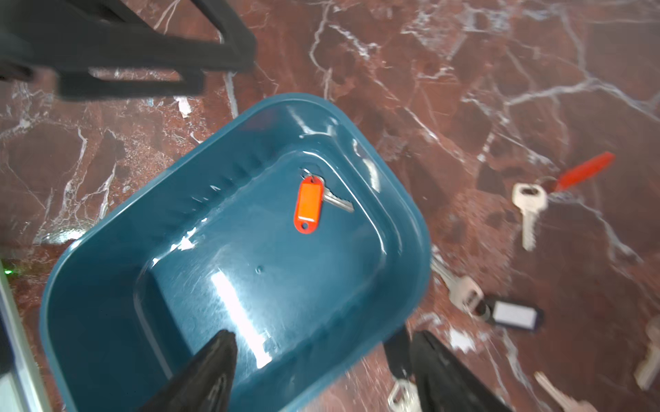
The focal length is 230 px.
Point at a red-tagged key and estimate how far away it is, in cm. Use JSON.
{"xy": [594, 165], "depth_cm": 18.5}
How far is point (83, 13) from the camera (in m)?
0.07
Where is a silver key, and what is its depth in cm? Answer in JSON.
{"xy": [530, 196], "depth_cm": 19.9}
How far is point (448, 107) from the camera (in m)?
0.22
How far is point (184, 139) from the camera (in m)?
0.24
